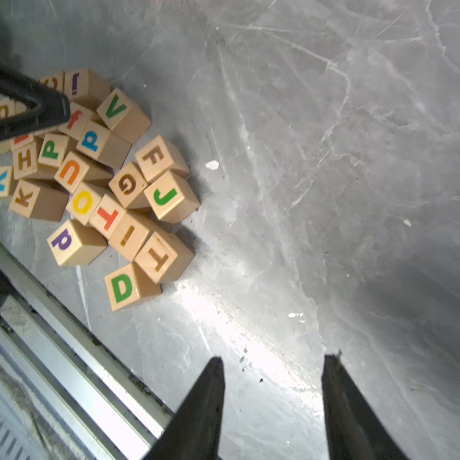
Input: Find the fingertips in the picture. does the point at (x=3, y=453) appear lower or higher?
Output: lower
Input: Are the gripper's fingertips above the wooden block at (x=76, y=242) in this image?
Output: no
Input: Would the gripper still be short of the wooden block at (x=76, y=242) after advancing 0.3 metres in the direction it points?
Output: no
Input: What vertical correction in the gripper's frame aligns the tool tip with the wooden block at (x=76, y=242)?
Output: 0.029 metres down
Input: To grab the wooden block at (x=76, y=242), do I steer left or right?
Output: left
